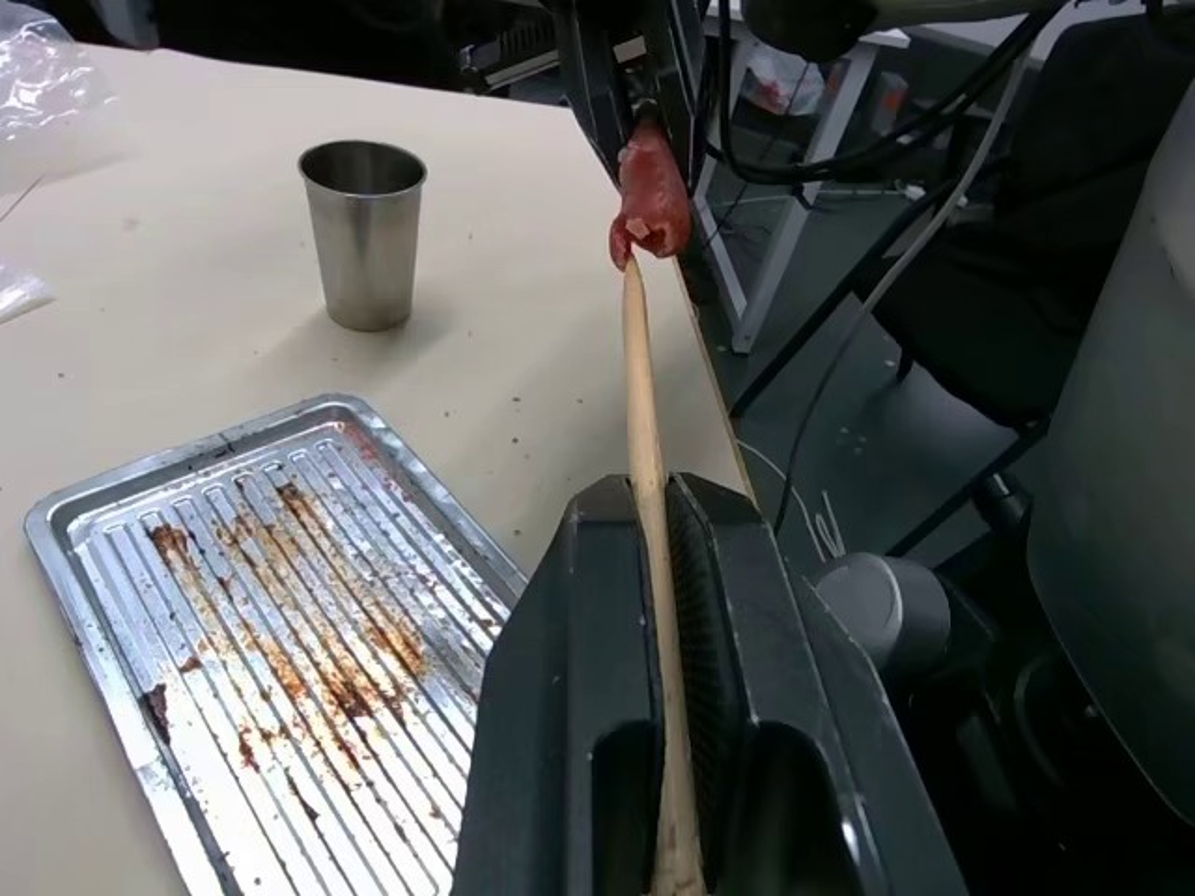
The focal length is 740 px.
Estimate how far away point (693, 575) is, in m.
0.07
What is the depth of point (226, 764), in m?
0.22
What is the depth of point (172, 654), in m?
0.24
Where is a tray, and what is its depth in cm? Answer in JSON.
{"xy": [226, 616], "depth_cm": 25.2}
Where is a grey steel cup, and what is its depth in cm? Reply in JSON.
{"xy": [361, 234], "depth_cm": 35.6}
